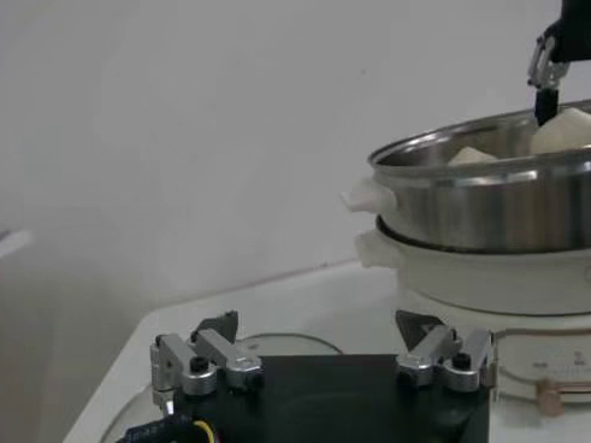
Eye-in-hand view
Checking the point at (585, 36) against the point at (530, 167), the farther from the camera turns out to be the point at (585, 36).
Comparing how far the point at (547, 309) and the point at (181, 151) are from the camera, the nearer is the point at (547, 309).
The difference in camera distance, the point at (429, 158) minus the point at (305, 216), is -21.8 centimetres.
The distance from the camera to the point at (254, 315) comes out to 63.0 centimetres.
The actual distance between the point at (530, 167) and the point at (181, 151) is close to 55.2 centimetres.
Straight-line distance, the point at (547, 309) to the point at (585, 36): 27.5 centimetres.
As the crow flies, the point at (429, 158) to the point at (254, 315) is 35.2 centimetres.
